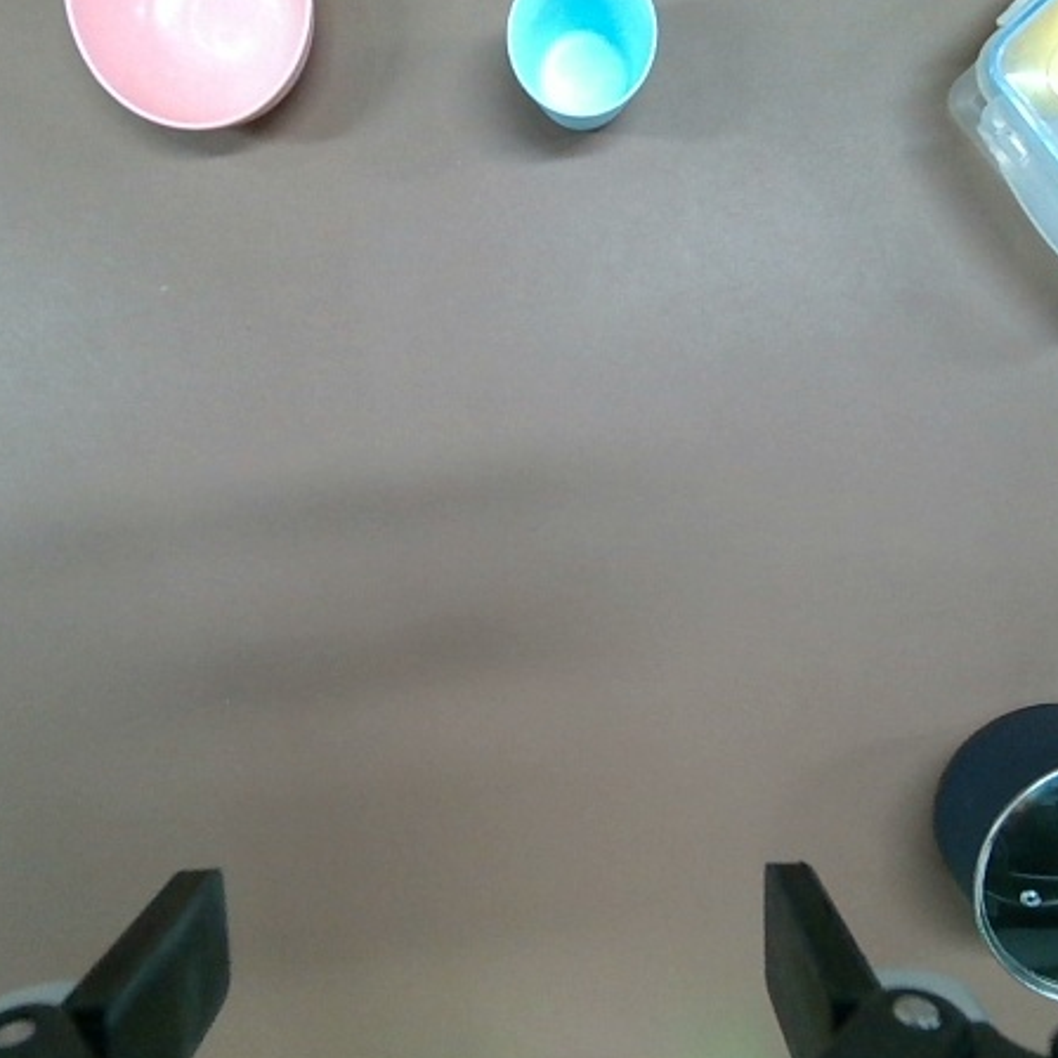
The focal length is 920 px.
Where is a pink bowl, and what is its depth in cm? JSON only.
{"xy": [194, 50], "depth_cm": 52.1}
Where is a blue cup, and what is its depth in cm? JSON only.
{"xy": [584, 31], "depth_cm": 51.8}
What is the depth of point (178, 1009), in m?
0.13
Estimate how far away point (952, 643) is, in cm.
60.5
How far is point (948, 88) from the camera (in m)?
0.53
